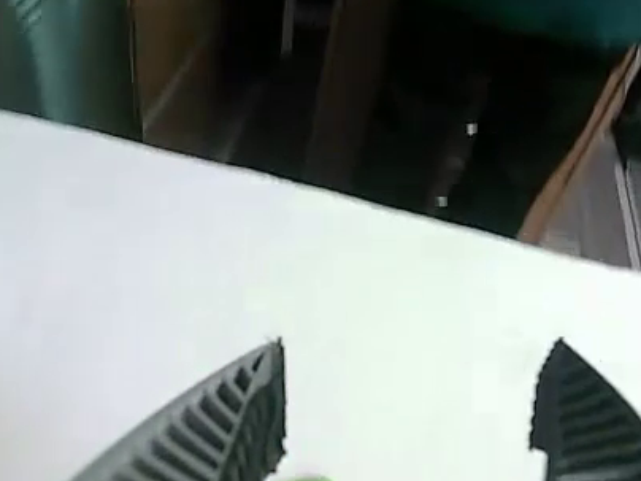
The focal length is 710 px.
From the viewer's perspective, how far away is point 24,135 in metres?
0.560

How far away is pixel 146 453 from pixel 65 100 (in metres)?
1.073

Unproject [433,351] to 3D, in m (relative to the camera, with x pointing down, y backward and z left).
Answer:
(0.071, -0.459, -0.072)

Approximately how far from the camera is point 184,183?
54.3cm

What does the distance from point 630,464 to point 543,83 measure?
0.983 m

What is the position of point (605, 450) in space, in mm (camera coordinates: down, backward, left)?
(28, -97, -38)

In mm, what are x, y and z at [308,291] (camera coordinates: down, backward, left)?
(34, -481, 8)

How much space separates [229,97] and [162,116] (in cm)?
45.6

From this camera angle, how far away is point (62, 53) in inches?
40.70

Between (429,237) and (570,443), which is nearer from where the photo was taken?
(570,443)

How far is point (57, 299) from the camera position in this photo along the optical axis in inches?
17.57

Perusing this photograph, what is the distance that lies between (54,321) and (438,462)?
23.9 cm

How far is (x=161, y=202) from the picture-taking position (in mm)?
524

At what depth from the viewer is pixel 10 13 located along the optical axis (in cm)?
89.7

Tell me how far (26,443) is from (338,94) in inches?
43.44

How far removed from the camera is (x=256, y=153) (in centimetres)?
176.1

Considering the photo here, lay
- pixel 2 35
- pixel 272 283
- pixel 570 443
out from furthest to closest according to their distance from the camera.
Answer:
pixel 2 35 > pixel 272 283 > pixel 570 443

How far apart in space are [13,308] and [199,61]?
4.028 feet

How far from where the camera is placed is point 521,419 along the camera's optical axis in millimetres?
432

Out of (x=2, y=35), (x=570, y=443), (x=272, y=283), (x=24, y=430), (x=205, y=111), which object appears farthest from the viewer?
(x=205, y=111)

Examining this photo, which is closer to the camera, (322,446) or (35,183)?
(322,446)

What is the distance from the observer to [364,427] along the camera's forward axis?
0.412 m

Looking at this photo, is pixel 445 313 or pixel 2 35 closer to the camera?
pixel 445 313
